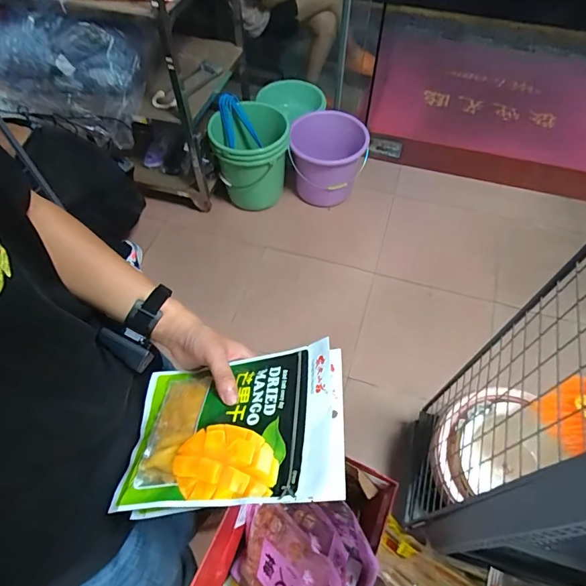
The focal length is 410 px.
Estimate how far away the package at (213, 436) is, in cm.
45.2
